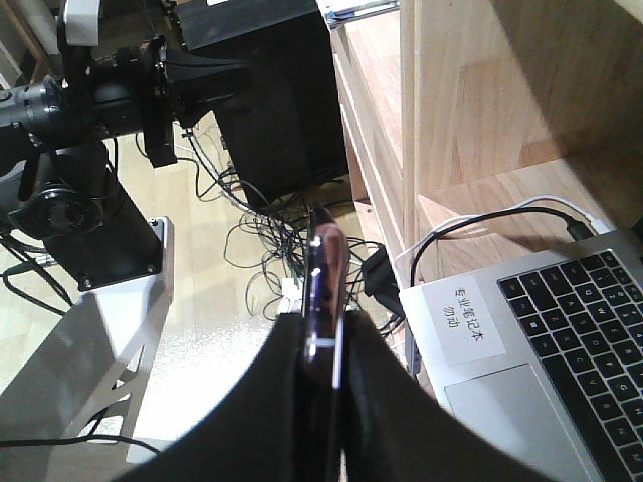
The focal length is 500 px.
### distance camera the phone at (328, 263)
10.6 cm

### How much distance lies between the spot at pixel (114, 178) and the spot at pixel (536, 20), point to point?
39.0 cm

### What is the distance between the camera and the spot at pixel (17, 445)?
47.5 cm

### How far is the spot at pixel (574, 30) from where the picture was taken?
42.8 cm

